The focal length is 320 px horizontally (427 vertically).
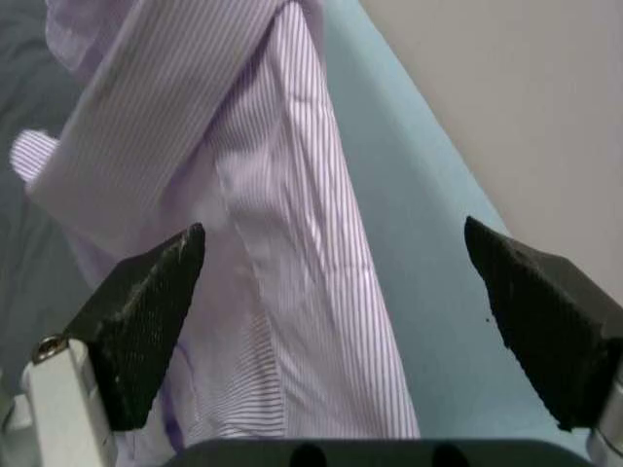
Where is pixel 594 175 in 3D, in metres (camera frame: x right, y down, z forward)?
(0.424, -0.069, 0.466)

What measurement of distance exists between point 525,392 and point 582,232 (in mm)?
218

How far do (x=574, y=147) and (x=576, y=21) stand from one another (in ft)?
0.451

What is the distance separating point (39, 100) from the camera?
0.628 meters

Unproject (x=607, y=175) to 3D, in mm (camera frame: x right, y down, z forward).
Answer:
(433, -67, 454)

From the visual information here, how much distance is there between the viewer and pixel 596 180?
1.526ft

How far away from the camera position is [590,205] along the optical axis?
471 mm

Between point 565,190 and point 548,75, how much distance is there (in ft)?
0.455

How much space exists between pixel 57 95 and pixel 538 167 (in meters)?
0.919

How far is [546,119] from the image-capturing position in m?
0.504

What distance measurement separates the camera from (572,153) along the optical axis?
0.482 metres

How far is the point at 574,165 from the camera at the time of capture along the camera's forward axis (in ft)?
1.584

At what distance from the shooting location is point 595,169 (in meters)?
0.465

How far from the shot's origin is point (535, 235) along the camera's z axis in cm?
52.7

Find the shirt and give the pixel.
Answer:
(244, 244)
